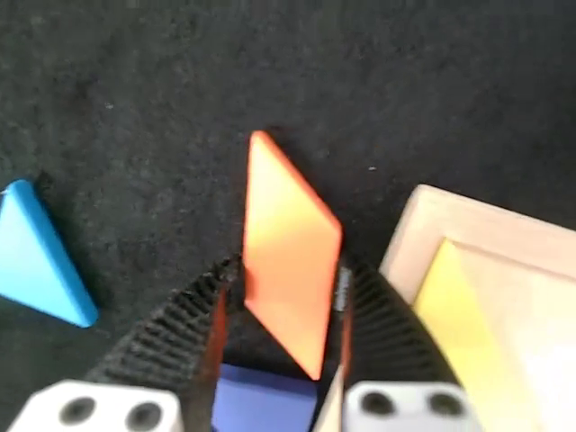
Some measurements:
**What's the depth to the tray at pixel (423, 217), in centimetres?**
10.7

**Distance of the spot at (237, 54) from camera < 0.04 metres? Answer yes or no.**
No

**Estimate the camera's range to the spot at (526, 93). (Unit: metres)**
0.097

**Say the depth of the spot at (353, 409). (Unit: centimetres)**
7.3

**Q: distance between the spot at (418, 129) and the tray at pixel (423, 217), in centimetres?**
2.3

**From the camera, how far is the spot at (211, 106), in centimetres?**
10.4

